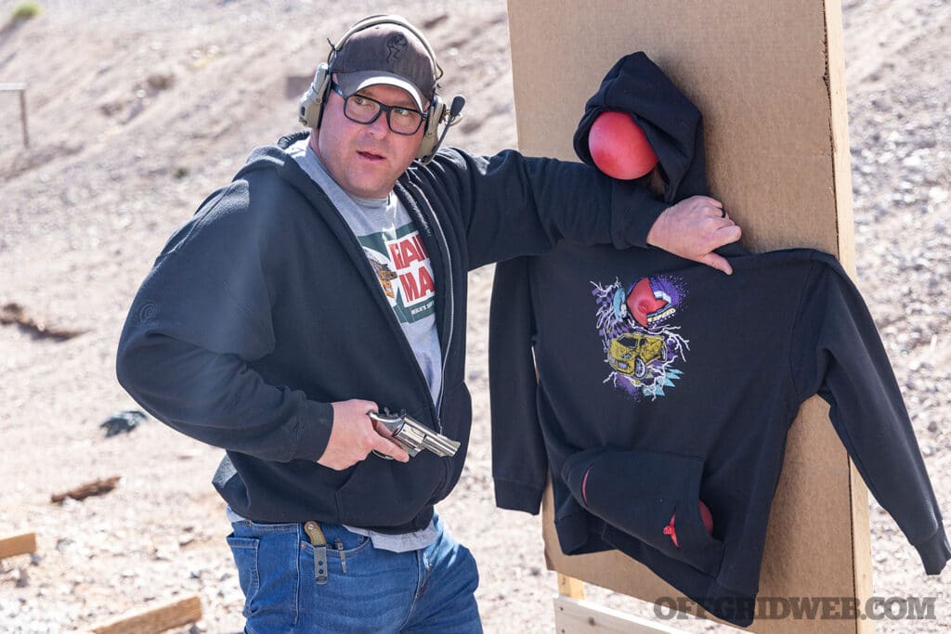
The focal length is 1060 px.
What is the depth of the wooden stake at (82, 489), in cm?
555.1
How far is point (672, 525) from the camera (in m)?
2.543
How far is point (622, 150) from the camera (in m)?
2.531
